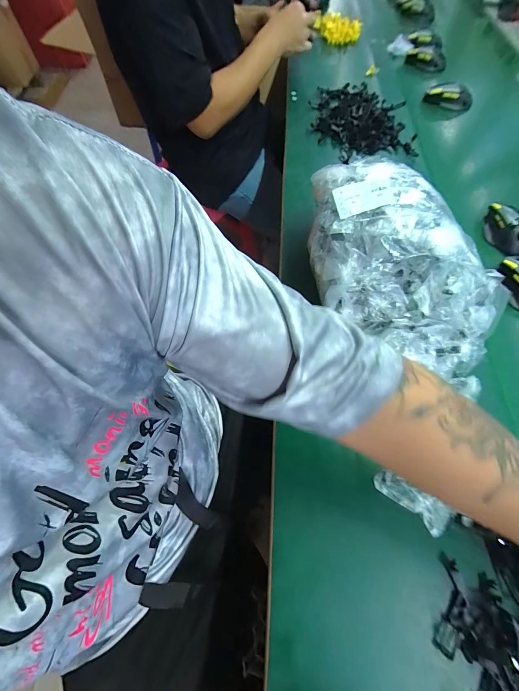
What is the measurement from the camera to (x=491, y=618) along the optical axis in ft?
0.969

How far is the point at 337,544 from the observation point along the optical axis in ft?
1.145

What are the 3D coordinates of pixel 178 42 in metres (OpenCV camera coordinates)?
(-0.162, -0.610, 0.614)

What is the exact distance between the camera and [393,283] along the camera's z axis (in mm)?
389

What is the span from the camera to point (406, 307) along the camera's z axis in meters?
0.406

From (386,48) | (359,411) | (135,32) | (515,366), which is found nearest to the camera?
(359,411)

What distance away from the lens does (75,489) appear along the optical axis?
0.652 ft

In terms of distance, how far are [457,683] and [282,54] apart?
114.0cm

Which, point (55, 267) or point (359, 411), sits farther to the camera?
point (359, 411)

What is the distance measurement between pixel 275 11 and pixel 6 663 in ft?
3.686

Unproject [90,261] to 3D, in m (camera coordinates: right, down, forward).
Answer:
(-0.080, -0.040, 0.144)

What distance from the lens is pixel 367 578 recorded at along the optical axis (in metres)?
0.333

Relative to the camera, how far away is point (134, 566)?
0.979 feet

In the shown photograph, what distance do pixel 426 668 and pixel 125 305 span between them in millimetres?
427

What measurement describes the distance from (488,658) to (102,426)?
0.391 meters

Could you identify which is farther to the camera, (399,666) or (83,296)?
(399,666)

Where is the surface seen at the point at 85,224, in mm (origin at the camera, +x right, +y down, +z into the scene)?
(-80, -56, 141)

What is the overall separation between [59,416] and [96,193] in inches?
4.77

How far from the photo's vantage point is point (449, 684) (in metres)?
0.287

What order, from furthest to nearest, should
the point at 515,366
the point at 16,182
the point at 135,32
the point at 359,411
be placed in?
the point at 135,32 > the point at 515,366 > the point at 359,411 > the point at 16,182

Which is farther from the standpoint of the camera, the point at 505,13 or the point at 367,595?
the point at 505,13

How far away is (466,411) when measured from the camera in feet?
0.729

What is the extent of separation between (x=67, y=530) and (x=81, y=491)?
0.063 metres
